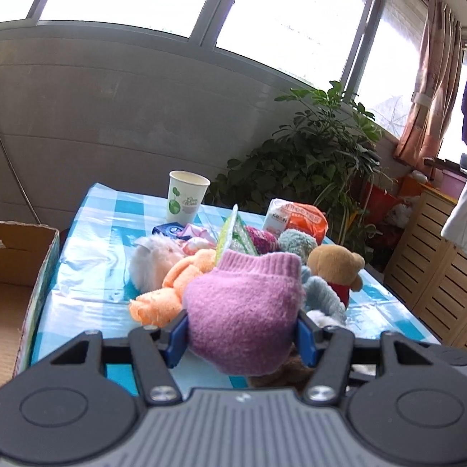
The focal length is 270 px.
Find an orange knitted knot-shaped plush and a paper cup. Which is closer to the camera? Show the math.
Orange knitted knot-shaped plush: pixel (158, 307), depth: about 21.2 cm
Paper cup: pixel (186, 188), depth: about 41.8 cm
Comparison: 21.2 < 41.8
Closer to the camera: orange knitted knot-shaped plush
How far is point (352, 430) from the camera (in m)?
0.042
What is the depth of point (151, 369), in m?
0.071
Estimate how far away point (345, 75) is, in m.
1.005
